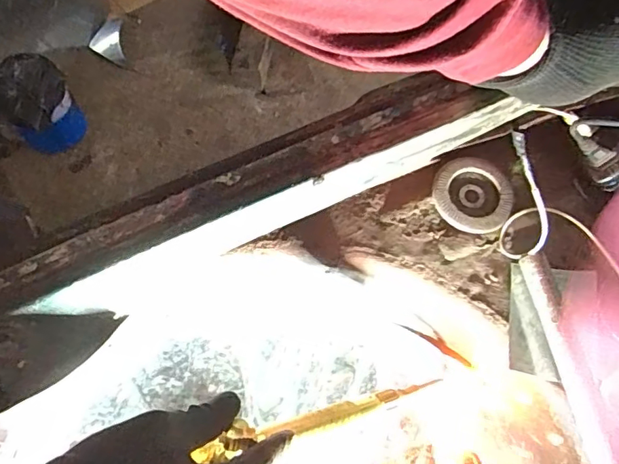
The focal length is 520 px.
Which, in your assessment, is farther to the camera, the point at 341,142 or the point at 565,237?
the point at 565,237

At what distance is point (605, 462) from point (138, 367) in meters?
0.477

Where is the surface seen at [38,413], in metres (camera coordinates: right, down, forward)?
(-0.277, 0.185, 0.535)

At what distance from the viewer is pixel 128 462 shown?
0.935ft

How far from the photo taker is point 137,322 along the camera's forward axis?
61.1 centimetres

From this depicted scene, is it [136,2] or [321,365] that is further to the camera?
[136,2]

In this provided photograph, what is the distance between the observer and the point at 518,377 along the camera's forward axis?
0.539 m

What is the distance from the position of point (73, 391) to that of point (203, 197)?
0.377 metres

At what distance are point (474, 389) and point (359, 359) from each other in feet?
0.461

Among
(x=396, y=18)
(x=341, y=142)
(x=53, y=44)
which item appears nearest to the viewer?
(x=396, y=18)

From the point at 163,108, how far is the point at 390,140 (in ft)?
4.538

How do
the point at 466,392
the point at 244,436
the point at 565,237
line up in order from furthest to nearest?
the point at 466,392
the point at 565,237
the point at 244,436

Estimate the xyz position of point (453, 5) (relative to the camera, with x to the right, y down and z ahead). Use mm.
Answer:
(69, -108, 250)

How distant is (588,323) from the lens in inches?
20.74

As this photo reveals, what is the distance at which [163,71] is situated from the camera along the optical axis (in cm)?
163.8

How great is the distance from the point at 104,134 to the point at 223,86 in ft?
1.228

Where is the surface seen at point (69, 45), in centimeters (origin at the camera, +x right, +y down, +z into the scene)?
(-77.8, -60.4, 170.1)

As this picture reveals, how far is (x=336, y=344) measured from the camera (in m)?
0.632

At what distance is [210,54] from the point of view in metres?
1.690

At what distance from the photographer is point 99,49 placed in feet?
5.474

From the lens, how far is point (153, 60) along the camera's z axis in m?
1.653

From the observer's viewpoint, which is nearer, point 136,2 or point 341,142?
point 341,142

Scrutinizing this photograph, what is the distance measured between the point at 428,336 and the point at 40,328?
0.443 metres
